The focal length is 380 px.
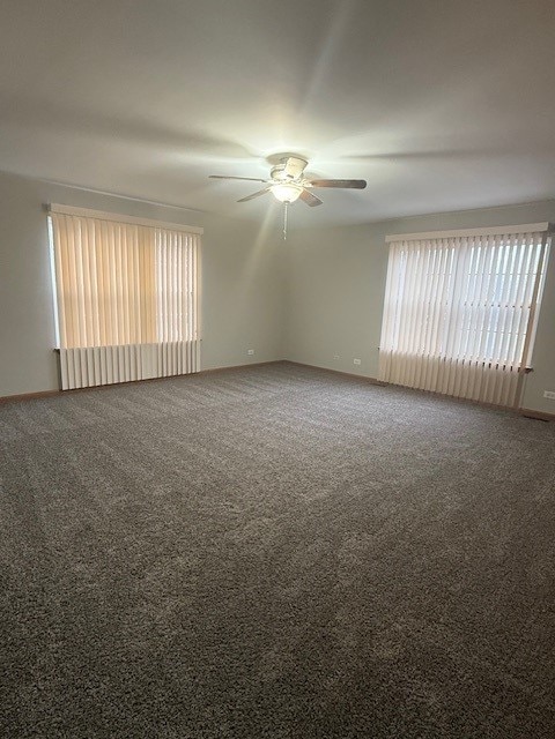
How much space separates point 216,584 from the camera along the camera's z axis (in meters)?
1.83

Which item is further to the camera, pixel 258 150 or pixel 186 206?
pixel 186 206

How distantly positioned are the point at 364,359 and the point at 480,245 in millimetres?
2361

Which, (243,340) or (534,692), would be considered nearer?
(534,692)

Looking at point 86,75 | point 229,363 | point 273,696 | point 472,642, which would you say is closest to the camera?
point 273,696

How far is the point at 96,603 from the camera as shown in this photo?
5.54ft

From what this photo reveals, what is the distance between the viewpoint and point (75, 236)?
15.5ft

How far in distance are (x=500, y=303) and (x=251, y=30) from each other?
4271mm

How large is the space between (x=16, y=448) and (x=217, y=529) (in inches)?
83.4

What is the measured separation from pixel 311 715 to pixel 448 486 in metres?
2.01

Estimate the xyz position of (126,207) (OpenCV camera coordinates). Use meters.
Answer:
(-2.03, -2.18, 5.12)

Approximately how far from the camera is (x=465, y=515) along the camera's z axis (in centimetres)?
251

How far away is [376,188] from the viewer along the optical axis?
163 inches

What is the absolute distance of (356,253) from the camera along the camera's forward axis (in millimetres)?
6277

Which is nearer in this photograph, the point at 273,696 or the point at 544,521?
the point at 273,696

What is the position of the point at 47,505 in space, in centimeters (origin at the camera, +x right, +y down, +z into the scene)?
(-146, 87, 243)

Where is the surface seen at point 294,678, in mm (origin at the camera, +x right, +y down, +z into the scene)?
(61, 1130, 1394)

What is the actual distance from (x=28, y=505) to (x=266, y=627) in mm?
1757

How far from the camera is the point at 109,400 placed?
15.4 ft

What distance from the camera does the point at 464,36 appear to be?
1.74m

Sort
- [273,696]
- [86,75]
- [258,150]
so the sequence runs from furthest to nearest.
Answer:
[258,150] → [86,75] → [273,696]

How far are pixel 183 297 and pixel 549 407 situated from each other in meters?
5.18

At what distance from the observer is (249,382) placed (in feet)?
19.3
